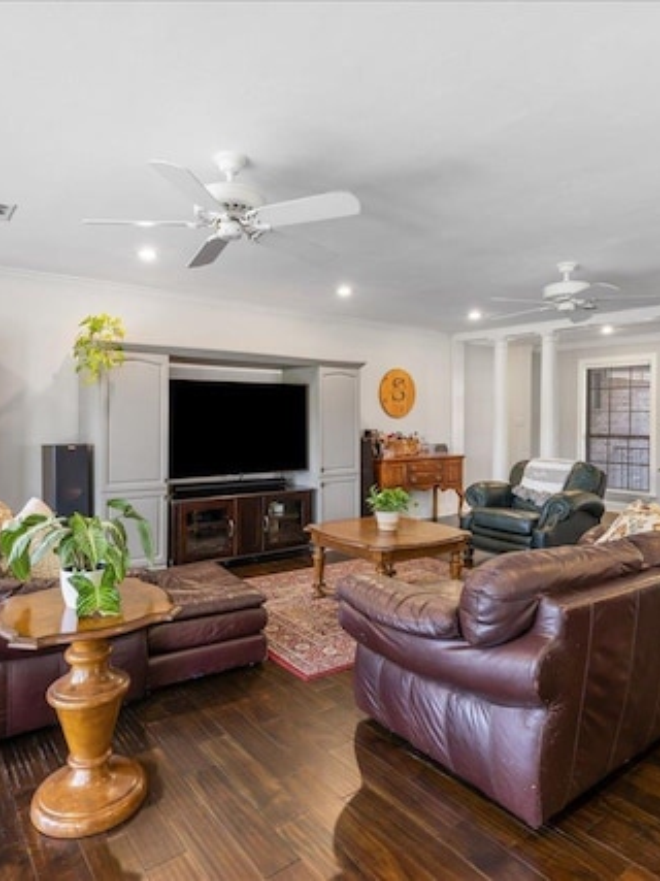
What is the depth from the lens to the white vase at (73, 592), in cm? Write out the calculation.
Edge pixels: (58, 581), (100, 581)
Real size across the view ≈ 14.4 cm
Size in the image = 100 - 58 = 42 px
Focal length ≈ 580 px
Depth = focal length · real size / size in the image = 580 · 14.4 / 42 = 198.9 cm
